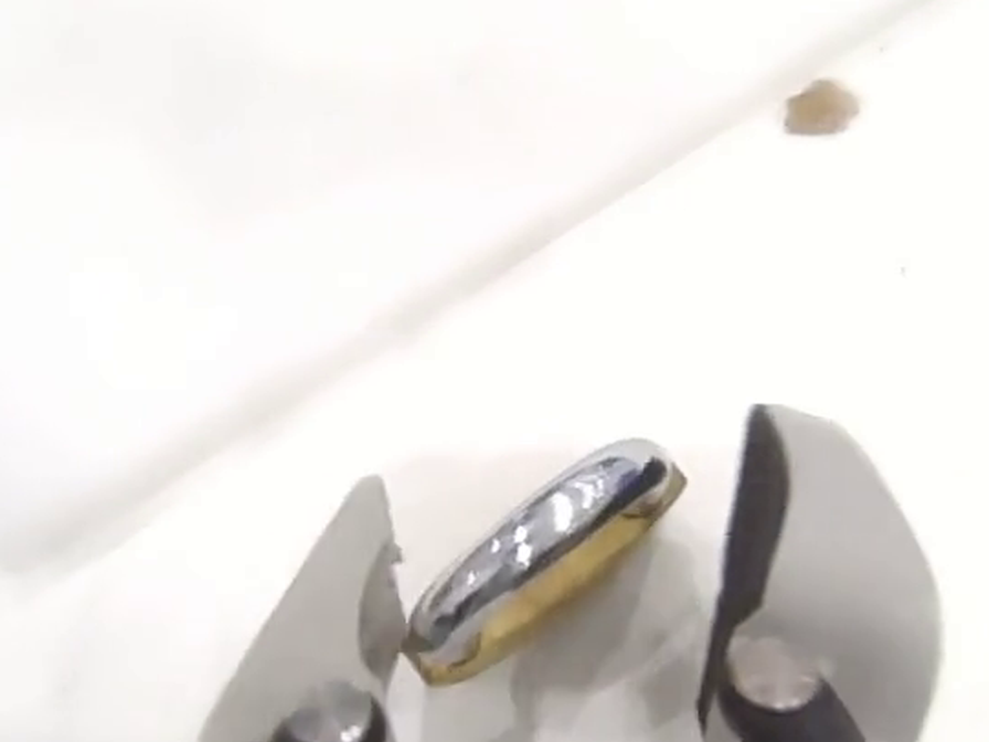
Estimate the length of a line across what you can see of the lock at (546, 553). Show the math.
Physical span ≈ 4.1 cm
Edge pixels: (412, 662), (667, 456)
Span in pixels = sqrt((667 - 412)^2 + (662 - 456)^2) = 328 px
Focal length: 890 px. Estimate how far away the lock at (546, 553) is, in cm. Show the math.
Depth = focal length * physical span / span in pixels = 890 * 4.1 / 328 = 11.1 cm
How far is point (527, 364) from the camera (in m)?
0.158
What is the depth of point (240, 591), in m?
0.151
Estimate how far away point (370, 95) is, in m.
0.166
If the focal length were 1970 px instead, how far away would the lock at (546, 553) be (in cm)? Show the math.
Depth = focal length * physical span / span in pixels = 1970 * 4.1 / 328 = 24.6 cm
